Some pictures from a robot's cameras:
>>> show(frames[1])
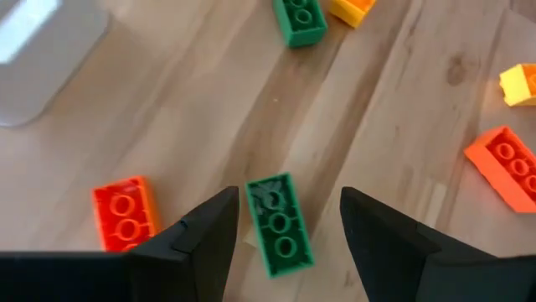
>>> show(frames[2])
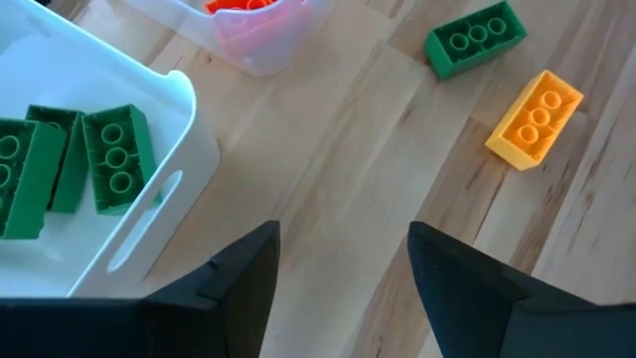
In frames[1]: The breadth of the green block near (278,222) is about 3.3 centimetres.
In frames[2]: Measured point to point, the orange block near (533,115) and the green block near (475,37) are 7.1 centimetres apart.
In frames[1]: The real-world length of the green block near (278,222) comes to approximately 6.4 centimetres.
